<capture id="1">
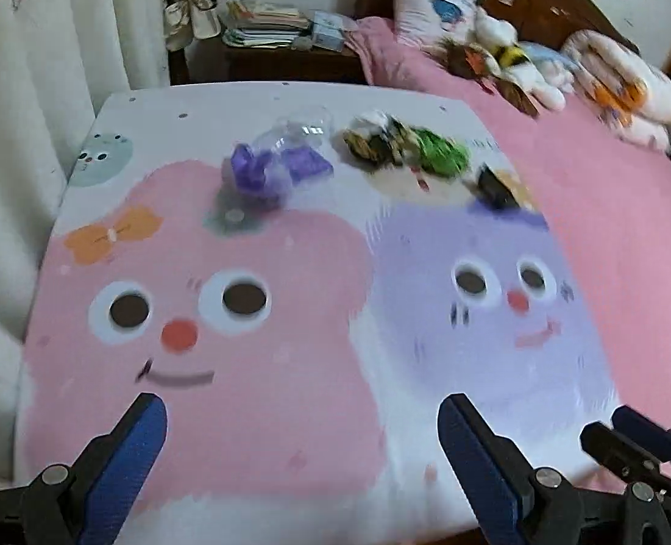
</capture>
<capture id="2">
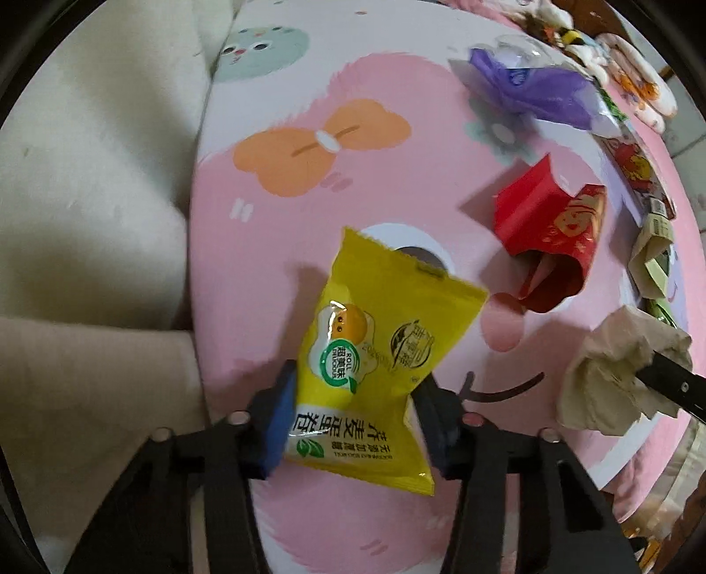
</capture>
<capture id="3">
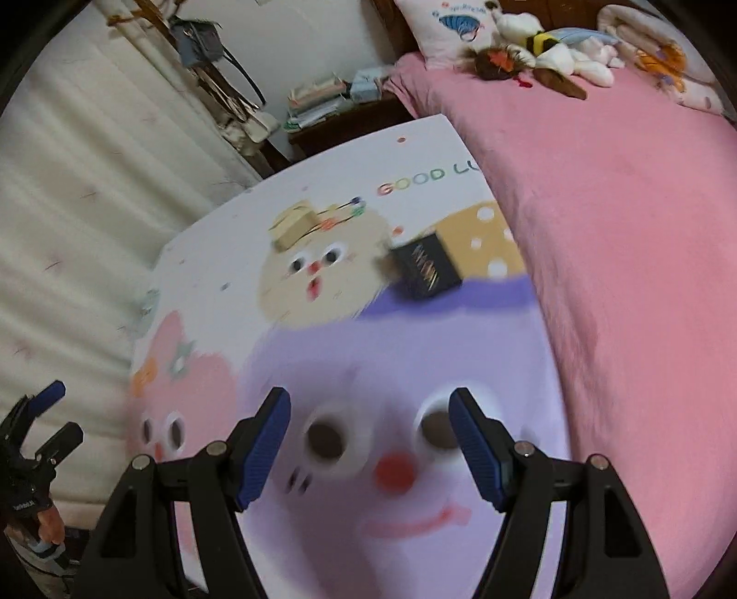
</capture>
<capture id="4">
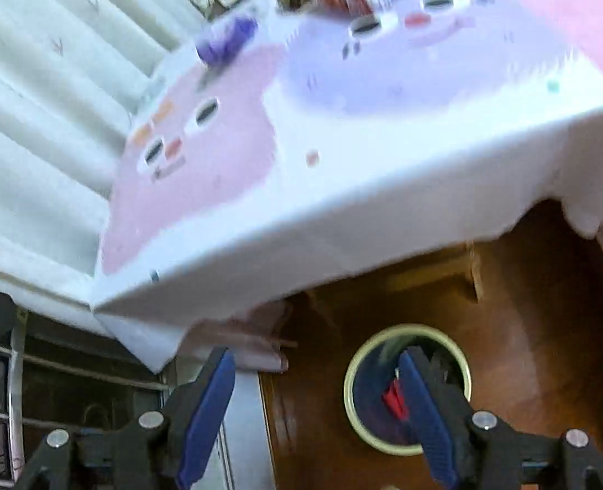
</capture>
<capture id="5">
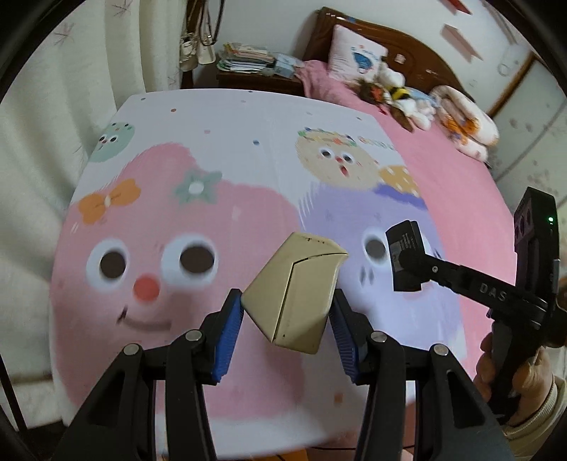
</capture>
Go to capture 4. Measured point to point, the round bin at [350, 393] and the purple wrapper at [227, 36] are 646 millimeters apart.
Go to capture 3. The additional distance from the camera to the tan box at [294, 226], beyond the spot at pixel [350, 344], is 62 millimeters.
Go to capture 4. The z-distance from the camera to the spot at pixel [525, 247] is 738 millimeters.
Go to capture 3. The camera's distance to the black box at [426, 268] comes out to 234 millimeters.
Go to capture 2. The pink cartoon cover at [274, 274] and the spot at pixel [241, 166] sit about 64 millimeters from each other.
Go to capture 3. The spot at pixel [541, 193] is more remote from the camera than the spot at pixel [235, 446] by 300 millimeters.
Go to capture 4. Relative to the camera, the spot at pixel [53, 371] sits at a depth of 479 millimeters.
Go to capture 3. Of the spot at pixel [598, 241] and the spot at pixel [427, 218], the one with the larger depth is the spot at pixel [598, 241].
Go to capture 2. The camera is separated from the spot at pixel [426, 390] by 89 millimeters.
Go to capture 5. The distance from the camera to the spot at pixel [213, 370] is 64 millimeters.
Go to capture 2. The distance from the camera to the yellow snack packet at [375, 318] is 99 millimeters.
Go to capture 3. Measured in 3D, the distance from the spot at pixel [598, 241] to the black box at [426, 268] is 317 millimeters.
